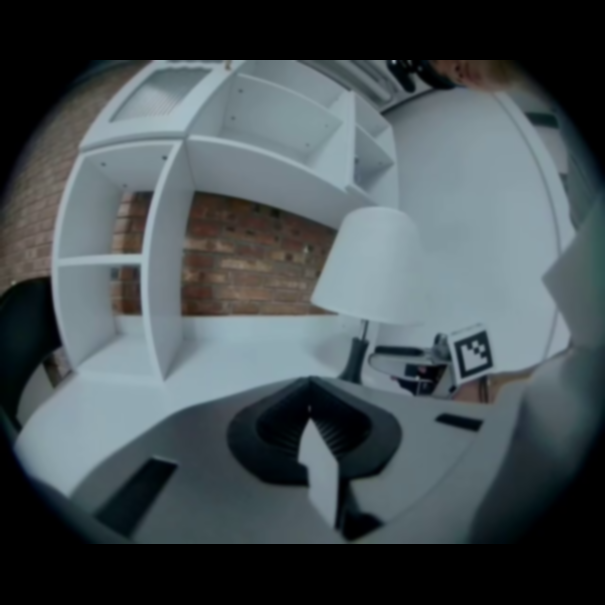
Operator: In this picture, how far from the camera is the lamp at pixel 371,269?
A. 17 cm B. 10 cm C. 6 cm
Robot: A
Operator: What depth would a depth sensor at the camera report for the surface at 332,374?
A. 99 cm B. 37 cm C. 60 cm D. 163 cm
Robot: B
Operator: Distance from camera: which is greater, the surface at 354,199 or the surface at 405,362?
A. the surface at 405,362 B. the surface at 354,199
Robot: B
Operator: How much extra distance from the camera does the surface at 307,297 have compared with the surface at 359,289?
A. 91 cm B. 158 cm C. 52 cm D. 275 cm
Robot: C
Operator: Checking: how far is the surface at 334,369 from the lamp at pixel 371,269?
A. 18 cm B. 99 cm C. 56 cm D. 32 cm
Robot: D
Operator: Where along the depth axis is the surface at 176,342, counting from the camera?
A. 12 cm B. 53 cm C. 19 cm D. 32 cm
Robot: D
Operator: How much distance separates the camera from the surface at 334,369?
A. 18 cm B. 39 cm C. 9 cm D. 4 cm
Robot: B
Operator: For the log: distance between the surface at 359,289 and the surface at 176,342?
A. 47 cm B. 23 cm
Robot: A
